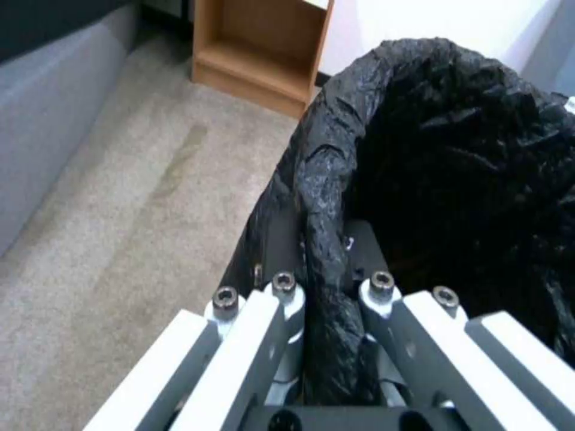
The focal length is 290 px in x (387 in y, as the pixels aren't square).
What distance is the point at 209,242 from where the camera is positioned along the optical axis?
1.848ft

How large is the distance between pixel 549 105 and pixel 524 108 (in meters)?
0.013

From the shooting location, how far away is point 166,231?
0.550m

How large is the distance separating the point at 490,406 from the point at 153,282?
0.503 m

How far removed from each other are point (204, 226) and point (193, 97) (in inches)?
17.12

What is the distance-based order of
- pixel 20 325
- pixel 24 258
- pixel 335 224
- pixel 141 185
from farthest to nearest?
pixel 141 185
pixel 24 258
pixel 20 325
pixel 335 224

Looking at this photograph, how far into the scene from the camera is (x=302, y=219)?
10.2 cm

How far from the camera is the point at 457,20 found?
1.113 meters

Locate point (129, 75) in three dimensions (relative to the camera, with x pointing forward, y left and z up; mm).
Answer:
(864, 478, 310)

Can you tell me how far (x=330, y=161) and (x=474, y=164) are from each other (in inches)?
5.34

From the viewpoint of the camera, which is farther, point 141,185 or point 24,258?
point 141,185

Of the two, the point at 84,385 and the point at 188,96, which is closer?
the point at 84,385

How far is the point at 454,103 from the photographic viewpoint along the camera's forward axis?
0.170 m

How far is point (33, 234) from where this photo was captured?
1.534 feet

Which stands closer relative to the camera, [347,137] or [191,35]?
[347,137]

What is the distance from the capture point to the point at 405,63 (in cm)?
14.8

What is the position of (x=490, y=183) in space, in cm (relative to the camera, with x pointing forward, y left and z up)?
(19.9, -13.7, 1.6)

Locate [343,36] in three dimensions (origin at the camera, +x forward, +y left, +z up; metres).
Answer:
(1.168, -0.216, 0.534)

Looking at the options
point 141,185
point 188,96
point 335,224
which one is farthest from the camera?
point 188,96

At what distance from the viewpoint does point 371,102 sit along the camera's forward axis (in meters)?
0.133

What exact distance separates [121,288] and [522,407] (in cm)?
50.9

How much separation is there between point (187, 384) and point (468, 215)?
21.4 centimetres

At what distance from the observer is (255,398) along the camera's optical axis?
0.214 ft
